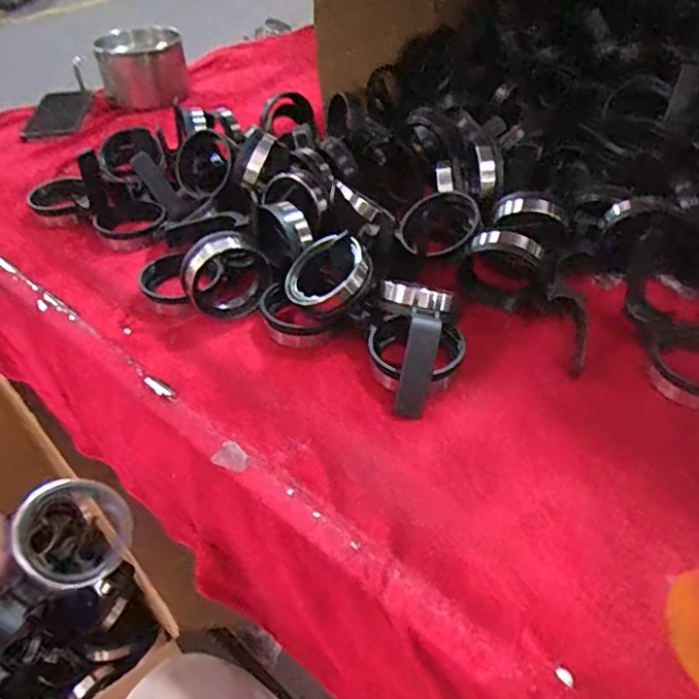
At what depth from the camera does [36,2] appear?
4.871ft

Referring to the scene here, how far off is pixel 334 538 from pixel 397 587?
0.046 m

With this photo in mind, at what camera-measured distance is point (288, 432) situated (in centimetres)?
42.0

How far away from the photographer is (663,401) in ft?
1.386

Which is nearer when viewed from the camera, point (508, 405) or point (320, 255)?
point (508, 405)

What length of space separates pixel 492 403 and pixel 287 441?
0.150 metres

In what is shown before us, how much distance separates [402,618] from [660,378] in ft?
0.854

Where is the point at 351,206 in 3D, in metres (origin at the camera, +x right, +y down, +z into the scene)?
(0.001, -0.135, 0.558)

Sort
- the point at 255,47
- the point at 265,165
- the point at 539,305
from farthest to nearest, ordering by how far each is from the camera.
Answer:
the point at 255,47 → the point at 265,165 → the point at 539,305

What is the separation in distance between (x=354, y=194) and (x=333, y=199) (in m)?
0.024

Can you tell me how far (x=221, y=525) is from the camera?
17.59 inches

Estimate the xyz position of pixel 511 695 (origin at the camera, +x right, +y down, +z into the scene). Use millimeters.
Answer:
(78, 166, 285)

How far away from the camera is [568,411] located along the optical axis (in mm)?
420

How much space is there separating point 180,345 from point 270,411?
0.356 ft

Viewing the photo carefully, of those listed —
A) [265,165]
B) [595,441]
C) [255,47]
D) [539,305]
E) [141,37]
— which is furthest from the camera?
[255,47]

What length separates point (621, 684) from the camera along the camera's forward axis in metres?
0.289

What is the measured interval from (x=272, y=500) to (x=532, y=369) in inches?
8.45

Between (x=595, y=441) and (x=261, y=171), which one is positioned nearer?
(x=595, y=441)

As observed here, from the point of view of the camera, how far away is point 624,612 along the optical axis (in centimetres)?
31.9

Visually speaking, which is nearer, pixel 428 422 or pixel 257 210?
pixel 428 422

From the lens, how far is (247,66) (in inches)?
42.15

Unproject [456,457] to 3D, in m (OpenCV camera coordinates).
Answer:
(0.072, 0.073, 0.399)

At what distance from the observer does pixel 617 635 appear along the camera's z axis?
12.16 inches
